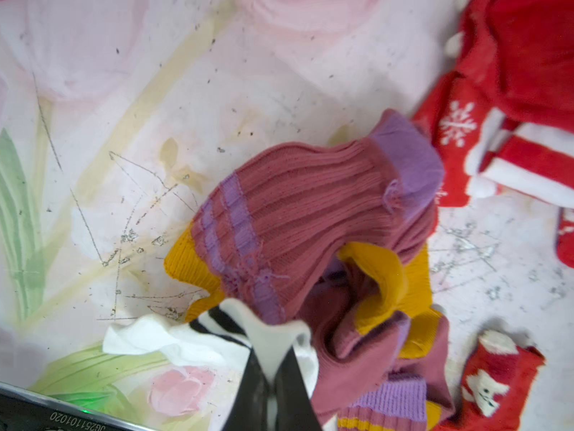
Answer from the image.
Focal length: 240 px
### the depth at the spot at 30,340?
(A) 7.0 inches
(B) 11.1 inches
A

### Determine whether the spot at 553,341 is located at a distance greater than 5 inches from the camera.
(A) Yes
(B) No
A

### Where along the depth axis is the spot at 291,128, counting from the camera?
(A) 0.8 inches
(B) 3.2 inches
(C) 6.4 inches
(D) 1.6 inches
C

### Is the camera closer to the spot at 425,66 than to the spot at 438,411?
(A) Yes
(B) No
A

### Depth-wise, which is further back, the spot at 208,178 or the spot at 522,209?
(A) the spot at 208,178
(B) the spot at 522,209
B

